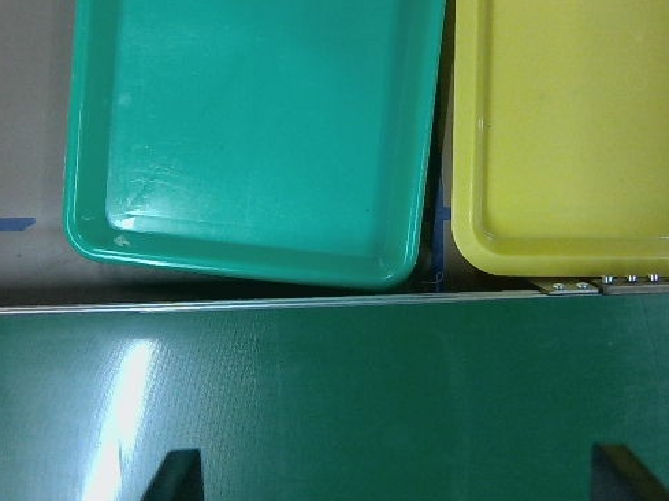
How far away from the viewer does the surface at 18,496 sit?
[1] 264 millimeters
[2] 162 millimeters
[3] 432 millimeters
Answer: 3
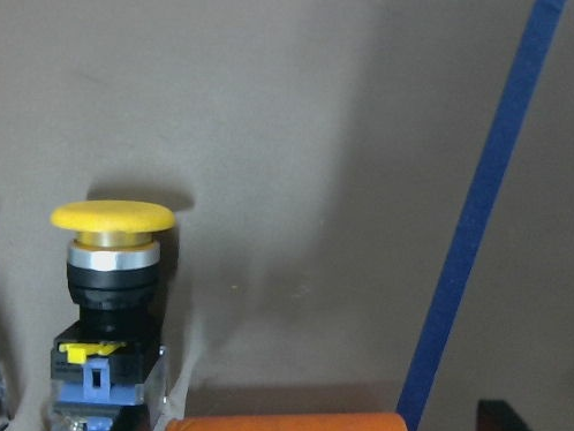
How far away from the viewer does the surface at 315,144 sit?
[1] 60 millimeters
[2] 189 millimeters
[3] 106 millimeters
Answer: 2
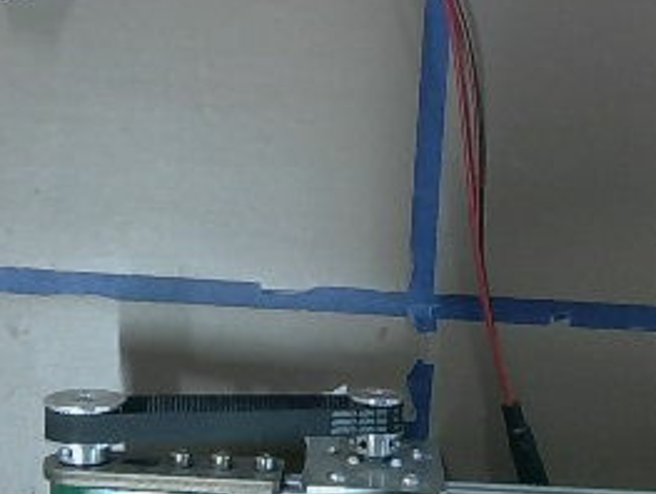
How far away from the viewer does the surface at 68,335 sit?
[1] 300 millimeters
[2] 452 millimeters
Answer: 2
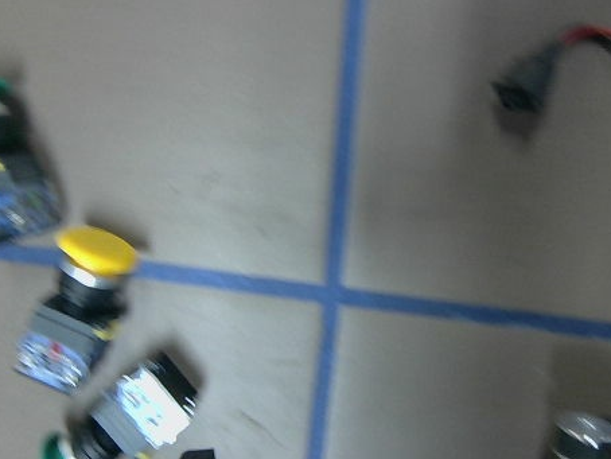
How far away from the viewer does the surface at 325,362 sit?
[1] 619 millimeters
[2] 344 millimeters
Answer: 2
